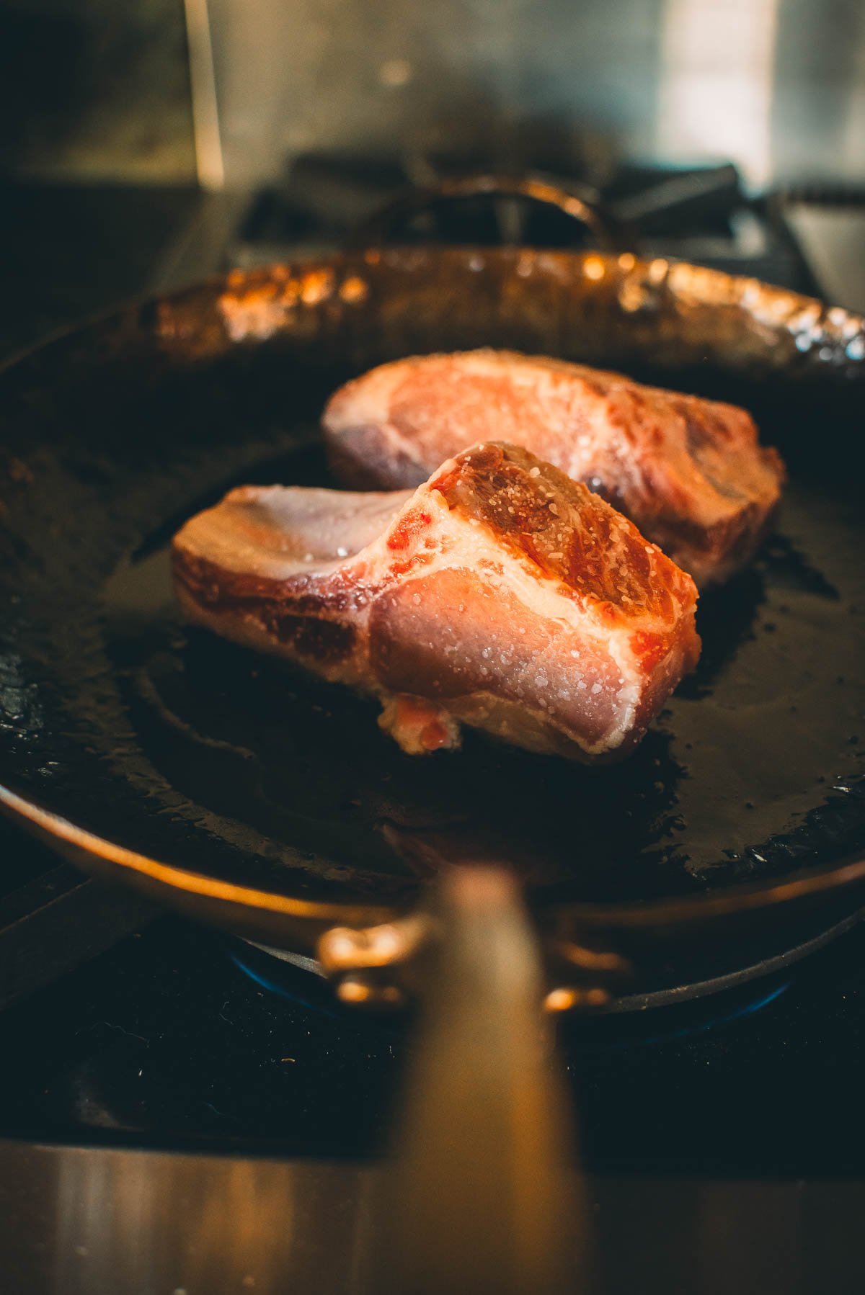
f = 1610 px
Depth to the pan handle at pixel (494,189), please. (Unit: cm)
59.7 cm.
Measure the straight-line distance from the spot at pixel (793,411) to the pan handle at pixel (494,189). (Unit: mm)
139 mm.
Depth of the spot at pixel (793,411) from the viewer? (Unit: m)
0.565 m.
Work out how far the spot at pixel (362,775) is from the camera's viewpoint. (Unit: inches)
16.7 in.
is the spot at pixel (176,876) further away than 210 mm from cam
Yep.
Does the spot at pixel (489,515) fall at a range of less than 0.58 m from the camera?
Yep.
